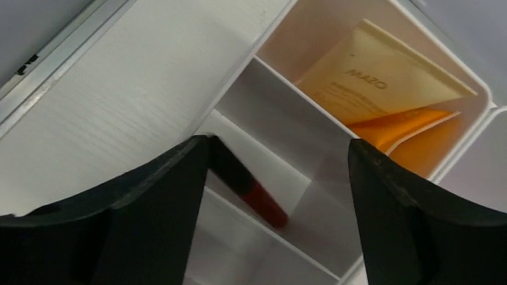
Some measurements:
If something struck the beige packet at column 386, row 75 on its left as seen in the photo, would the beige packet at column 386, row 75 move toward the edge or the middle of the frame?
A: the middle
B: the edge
B
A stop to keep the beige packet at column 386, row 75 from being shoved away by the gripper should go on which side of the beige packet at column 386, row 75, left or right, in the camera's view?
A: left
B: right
B
